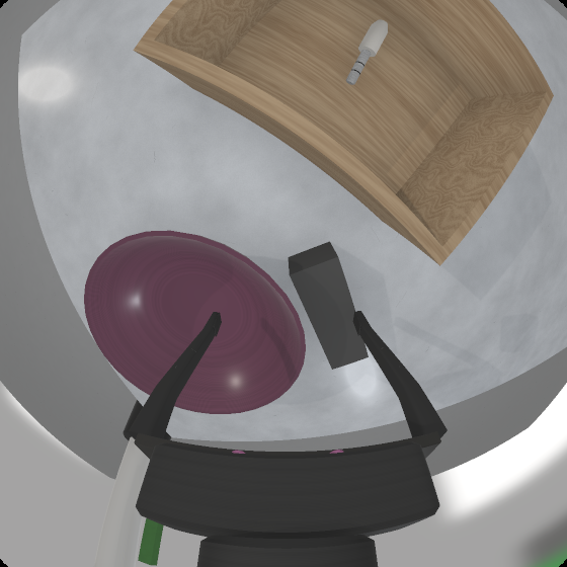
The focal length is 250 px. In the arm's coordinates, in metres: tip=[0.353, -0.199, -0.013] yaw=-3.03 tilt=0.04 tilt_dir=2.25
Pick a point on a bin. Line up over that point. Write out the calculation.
Bin: pixel (388, 105)
Where the gripper would land: (287, 315)
Gap right in the picture ~ 0.071 m
Gap up in the picture ~ 0.149 m
Picture right, in the arm's axes = (cos(yaw), sin(yaw)) = (cos(-3.03), sin(-3.03)) = (-0.994, -0.111)
Picture up, in the arm's axes = (-sin(yaw), cos(yaw)) = (0.111, -0.994)
Move = gap right * picture right + gap up * picture up = 0.071 * (-0.994, -0.111) + 0.149 * (0.111, -0.994) = (-0.054, -0.156) m
Goal = tip + move = (0.353, -0.199) + (-0.054, -0.156) = (0.299, -0.355) m
Length of the move = sqrt((-0.054)**2 + (-0.156)**2) = 0.165 m
Lined up to begin with (within 0.02 m)? 0.165 >= 0.02, so no
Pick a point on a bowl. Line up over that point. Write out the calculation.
Bowl: pixel (176, 302)
Where the gripper would land: (287, 315)
Gap right in the picture ~ -0.095 m
Gap up in the picture ~ -0.004 m
Picture right, in the arm's axes = (cos(yaw), sin(yaw)) = (cos(-3.03), sin(-3.03)) = (-0.994, -0.111)
Picture up, in the arm's axes = (-sin(yaw), cos(yaw)) = (0.111, -0.994)
Move = gap right * picture right + gap up * picture up = -0.095 * (-0.994, -0.111) + (-0.004) * (0.111, -0.994) = (0.094, 0.015) m
Goal = tip + move = (0.353, -0.199) + (0.094, 0.015) = (0.447, -0.184) m
Length of the move = sqrt(0.094**2 + 0.015**2) = 0.095 m
Lined up to begin with (within 0.02 m)? 0.095 >= 0.02, so no
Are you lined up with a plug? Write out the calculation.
Plug: pixel (369, 49)
Where the gripper would land: (287, 315)
Gap right in the picture ~ 0.054 m
Gap up in the picture ~ 0.187 m
Picture right, in the arm's axes = (cos(yaw), sin(yaw)) = (cos(-3.03), sin(-3.03)) = (-0.994, -0.111)
Picture up, in the arm's axes = (-sin(yaw), cos(yaw)) = (0.111, -0.994)
Move = gap right * picture right + gap up * picture up = 0.054 * (-0.994, -0.111) + 0.187 * (0.111, -0.994) = (-0.033, -0.192) m
Goal = tip + move = (0.353, -0.199) + (-0.033, -0.192) = (0.320, -0.391) m
Length of the move = sqrt((-0.033)**2 + (-0.192)**2) = 0.195 m
Lined up (within 0.02 m)? 0.195 >= 0.02, so no
